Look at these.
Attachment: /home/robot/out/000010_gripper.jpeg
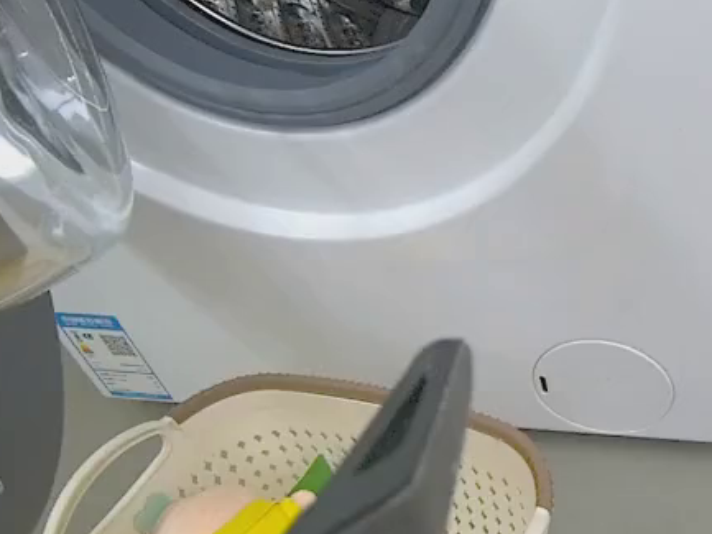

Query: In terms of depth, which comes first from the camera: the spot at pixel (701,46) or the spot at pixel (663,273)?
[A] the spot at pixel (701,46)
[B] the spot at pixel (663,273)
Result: A
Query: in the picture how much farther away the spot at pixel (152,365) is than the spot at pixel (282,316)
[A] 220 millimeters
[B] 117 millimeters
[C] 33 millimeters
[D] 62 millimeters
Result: B
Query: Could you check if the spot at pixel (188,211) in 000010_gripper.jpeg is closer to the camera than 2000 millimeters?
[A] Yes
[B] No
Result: A
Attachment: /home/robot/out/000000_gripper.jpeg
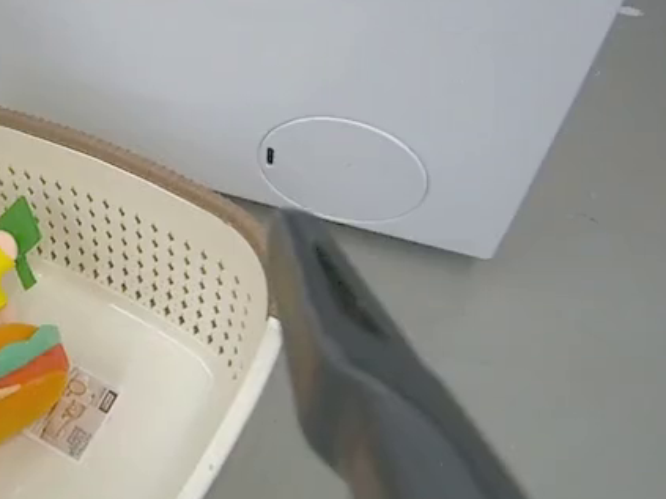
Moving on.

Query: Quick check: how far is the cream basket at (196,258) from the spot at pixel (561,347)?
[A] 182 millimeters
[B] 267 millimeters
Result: B
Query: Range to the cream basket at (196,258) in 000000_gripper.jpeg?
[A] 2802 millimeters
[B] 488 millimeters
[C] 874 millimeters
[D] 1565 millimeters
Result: B
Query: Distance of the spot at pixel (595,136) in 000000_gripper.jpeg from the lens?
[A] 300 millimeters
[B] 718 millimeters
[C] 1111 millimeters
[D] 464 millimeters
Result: B
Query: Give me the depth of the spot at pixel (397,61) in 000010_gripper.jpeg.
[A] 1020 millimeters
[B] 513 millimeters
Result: B
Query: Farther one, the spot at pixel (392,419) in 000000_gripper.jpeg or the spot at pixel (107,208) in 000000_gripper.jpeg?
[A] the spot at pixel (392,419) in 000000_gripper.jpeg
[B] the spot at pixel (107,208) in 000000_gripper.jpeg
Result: B
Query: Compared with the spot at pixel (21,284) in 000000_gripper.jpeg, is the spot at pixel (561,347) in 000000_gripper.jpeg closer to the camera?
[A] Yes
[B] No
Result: B
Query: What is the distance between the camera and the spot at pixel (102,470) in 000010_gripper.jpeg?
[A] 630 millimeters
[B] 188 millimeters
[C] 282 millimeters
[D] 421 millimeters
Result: A
